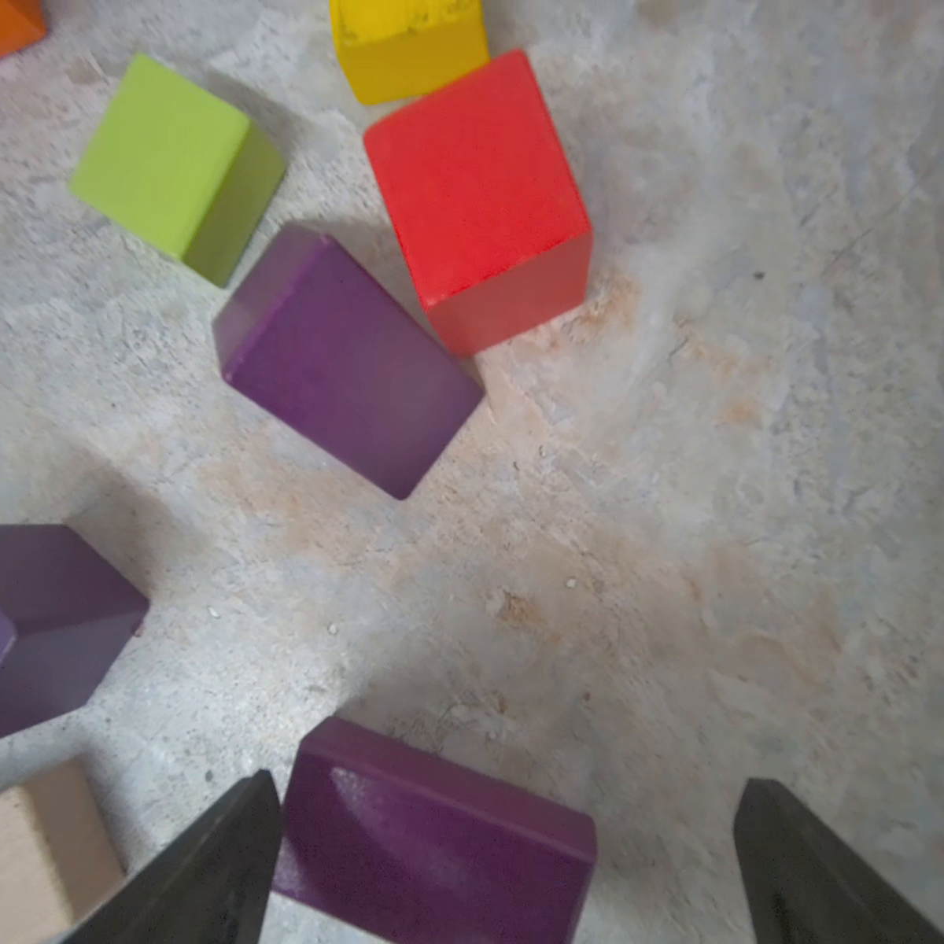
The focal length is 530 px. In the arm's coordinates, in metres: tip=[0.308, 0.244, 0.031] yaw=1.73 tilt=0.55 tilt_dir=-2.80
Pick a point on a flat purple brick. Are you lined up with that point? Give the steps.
Flat purple brick: at (427, 835)
Going straight down, the gripper lands at: (513, 790)
Error right in the picture ≈ -0.015 m
Error up in the picture ≈ -0.005 m
Picture right, in the arm's axes = (cos(yaw), sin(yaw)) = (cos(1.73), sin(1.73)) = (-0.159, 0.987)
Picture up, in the arm's axes = (-sin(yaw), cos(yaw)) = (-0.987, -0.159)
Move = error right × picture right + error up × picture up = -0.015 × (-0.159, 0.987) + (-0.005) × (-0.987, -0.159) = (0.007, -0.014) m
Goal = tip + move = (0.308, 0.244) + (0.007, -0.014) = (0.315, 0.230) m
Distance to move = √(0.007² + (-0.014)²) = 0.016 m
Lined up (within 0.02 m)? 0.016 < 0.02, so yes
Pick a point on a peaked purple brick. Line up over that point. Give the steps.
Peaked purple brick: at (346, 360)
Going straight down, the gripper lands at: (513, 790)
Error right in the picture ≈ -0.030 m
Error up in the picture ≈ 0.073 m
Picture right, in the arm's axes = (cos(yaw), sin(yaw)) = (cos(1.73), sin(1.73)) = (-0.159, 0.987)
Picture up, in the arm's axes = (-sin(yaw), cos(yaw)) = (-0.987, -0.159)
Move = error right × picture right + error up × picture up = -0.030 × (-0.159, 0.987) + 0.073 × (-0.987, -0.159) = (-0.067, -0.041) m
Goal = tip + move = (0.308, 0.244) + (-0.067, -0.041) = (0.241, 0.203) m
Distance to move = √((-0.067)² + (-0.041)²) = 0.079 m
Already lined up (within 0.02 m)? 0.079 ≥ 0.02, so no
